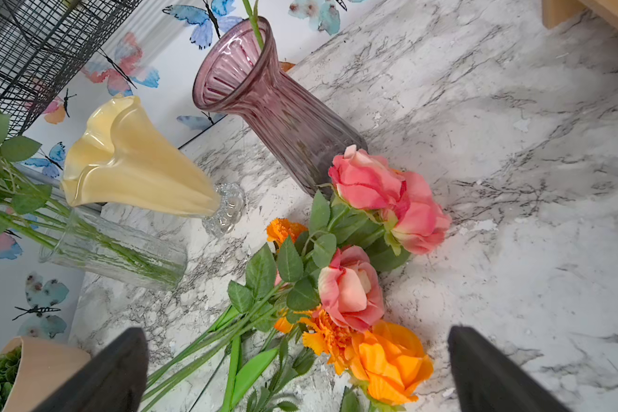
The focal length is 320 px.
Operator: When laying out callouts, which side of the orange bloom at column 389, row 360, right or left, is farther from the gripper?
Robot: Right
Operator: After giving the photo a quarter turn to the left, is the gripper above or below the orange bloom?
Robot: Below
